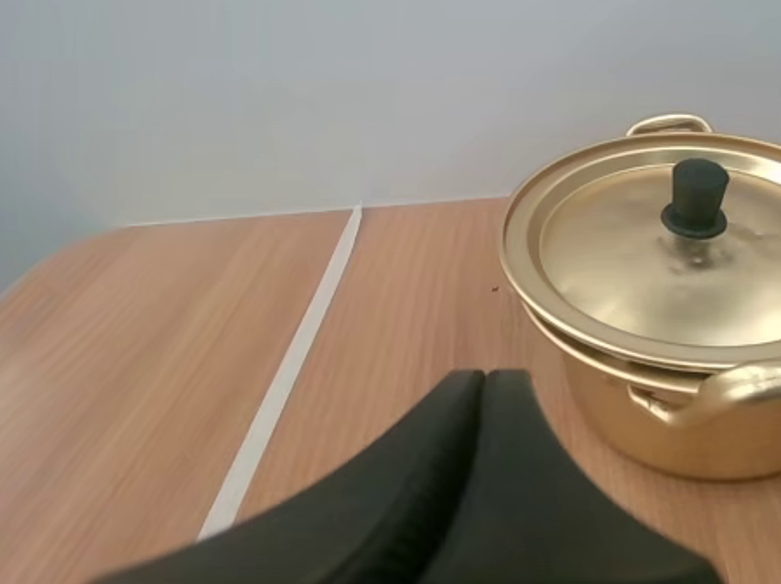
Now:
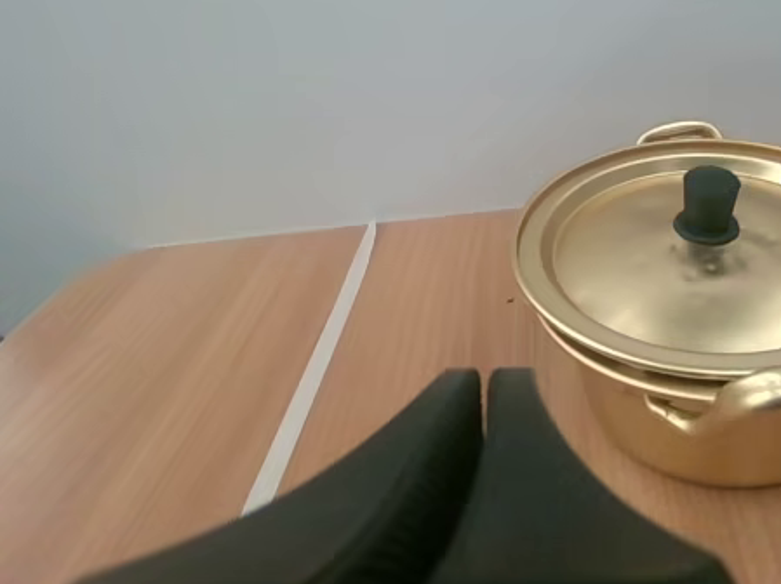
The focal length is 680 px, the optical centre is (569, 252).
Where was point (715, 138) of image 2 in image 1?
[705, 131]
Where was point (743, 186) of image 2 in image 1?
[732, 181]
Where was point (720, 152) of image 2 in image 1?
[710, 145]
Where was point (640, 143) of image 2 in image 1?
[630, 134]
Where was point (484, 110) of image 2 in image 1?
[474, 97]
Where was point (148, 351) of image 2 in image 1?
[126, 331]
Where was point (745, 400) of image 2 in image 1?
[728, 393]
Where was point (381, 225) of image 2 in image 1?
[367, 209]
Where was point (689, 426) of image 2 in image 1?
[671, 418]
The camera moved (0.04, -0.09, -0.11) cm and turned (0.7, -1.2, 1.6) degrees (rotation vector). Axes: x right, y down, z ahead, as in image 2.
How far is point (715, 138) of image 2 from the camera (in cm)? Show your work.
Match in image 1: (705, 131)
Lens distortion: small
Without the rotation = (705, 131) rotated by (-0.7, 1.2, -1.6) degrees = (716, 135)
Disparity in y = 135 - 138 = -3 px, too small to triangulate
Depth: about 35.6 cm
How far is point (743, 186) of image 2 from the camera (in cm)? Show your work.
Match in image 1: (732, 181)
Lens distortion: small
Without the rotation = (732, 181) rotated by (-0.7, 1.2, -1.6) degrees = (745, 184)
Disparity in x = 745 - 743 = 2 px, too small to triangulate
Depth: about 32.4 cm
